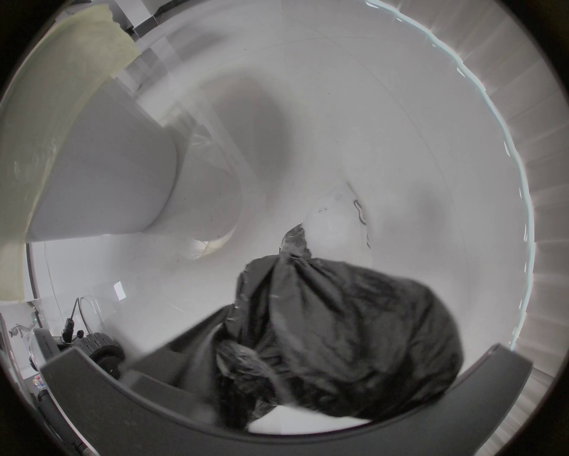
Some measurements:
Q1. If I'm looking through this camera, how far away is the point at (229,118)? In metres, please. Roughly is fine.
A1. 0.20 m

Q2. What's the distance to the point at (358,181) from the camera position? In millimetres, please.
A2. 191 mm

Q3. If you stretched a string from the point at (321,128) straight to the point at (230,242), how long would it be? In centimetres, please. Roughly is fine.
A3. 20 cm

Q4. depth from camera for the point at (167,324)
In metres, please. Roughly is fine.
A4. 0.20 m

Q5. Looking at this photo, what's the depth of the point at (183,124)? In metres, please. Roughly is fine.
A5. 0.20 m

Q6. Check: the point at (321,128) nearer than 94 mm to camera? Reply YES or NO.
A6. NO

